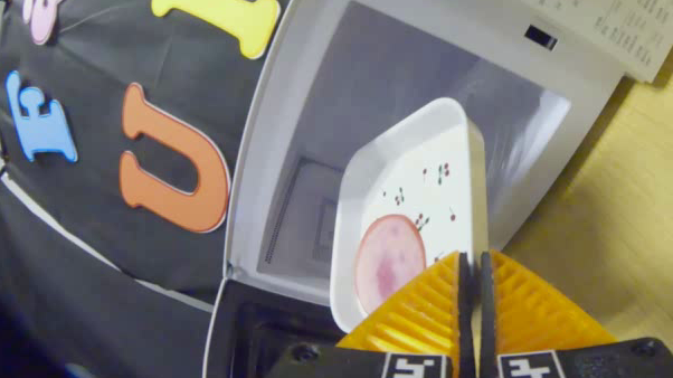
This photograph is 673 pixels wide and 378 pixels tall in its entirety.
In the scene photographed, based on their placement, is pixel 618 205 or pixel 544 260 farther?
pixel 544 260

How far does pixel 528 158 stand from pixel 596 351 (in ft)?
0.742

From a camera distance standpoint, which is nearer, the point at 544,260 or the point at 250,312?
the point at 544,260

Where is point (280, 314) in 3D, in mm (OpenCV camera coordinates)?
(-61, 132, 315)

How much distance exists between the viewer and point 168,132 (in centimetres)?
66.8

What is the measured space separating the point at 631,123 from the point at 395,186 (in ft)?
0.606

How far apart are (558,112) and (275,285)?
0.299m

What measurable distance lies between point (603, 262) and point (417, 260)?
0.427 ft

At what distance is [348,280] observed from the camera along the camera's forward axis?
0.257 meters

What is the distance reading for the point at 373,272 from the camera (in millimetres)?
236

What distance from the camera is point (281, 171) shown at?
0.856ft

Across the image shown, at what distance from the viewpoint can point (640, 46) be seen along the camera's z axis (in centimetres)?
14.5

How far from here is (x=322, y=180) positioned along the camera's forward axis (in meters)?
0.551

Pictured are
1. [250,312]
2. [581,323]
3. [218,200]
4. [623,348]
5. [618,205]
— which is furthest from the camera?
[218,200]

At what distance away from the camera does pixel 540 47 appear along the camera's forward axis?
0.618 feet

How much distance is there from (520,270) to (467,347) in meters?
0.049

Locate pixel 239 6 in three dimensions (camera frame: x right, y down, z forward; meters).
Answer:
(-0.196, -0.336, 0.543)

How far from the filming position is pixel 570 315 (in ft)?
0.280

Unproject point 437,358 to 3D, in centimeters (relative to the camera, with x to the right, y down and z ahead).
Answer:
(1.9, 4.6, 7.4)

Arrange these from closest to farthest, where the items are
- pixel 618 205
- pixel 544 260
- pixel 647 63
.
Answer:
pixel 647 63 → pixel 618 205 → pixel 544 260

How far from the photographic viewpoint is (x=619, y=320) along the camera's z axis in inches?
6.38

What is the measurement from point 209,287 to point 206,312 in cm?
8.3

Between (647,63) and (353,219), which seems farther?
(353,219)
